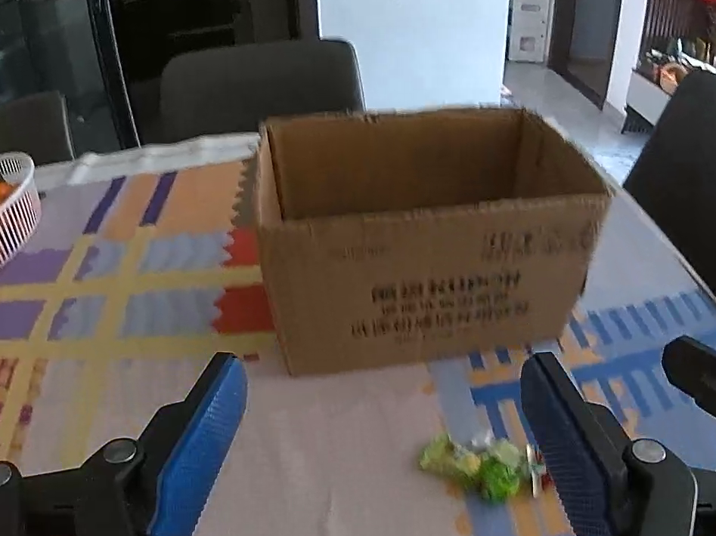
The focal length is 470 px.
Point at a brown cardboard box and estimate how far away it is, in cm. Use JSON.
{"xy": [428, 235], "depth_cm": 27.1}
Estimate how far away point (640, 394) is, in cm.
32.3
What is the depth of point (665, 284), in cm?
42.1
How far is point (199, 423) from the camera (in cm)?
9.0
